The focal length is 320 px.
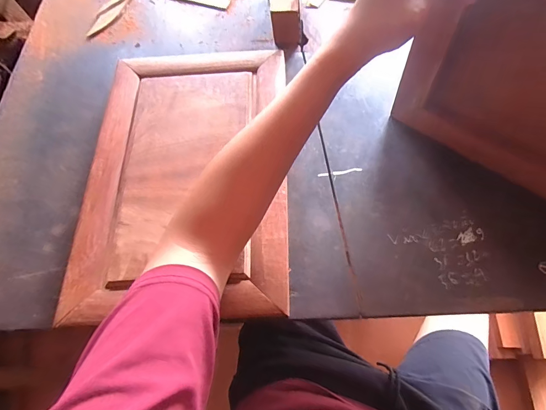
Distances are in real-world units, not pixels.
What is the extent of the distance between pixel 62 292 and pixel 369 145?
0.397 m

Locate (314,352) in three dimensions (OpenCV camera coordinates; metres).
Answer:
(0.067, 0.225, 0.483)

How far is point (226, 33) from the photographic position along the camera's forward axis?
55.4 cm

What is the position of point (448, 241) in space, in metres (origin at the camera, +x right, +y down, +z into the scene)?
(0.211, 0.044, 0.363)

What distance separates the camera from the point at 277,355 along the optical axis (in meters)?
0.498

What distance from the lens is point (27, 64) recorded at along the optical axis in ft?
1.835

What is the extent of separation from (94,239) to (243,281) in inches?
7.02

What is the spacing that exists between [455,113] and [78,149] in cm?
50.6

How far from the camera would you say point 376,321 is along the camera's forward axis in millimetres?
1081

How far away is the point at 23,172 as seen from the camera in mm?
472

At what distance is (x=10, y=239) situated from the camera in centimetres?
43.6

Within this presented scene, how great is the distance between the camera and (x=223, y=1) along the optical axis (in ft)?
1.914

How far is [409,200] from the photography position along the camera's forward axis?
39.1 centimetres

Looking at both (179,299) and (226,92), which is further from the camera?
(226,92)

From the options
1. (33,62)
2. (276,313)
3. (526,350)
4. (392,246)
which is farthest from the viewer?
(526,350)

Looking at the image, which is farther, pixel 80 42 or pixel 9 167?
pixel 80 42

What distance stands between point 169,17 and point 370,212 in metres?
0.476

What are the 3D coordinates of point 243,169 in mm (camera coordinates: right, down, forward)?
(-24, -31, 294)

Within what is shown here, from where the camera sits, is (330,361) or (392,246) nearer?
(392,246)

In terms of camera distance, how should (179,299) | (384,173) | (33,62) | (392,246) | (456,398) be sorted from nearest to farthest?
(179,299) → (392,246) → (384,173) → (456,398) → (33,62)

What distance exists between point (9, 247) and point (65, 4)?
1.439ft

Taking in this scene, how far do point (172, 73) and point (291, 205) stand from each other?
0.861ft

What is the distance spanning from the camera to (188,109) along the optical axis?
448mm
